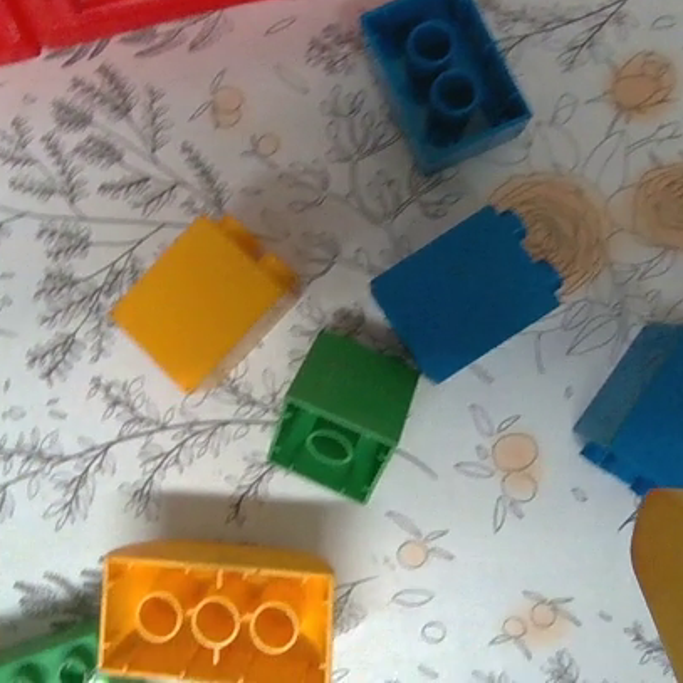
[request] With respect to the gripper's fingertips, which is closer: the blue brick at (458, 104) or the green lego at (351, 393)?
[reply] the green lego
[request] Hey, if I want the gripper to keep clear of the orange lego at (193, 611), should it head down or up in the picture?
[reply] up
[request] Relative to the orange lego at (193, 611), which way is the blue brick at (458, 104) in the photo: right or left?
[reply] right
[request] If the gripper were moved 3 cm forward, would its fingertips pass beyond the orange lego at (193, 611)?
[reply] nope
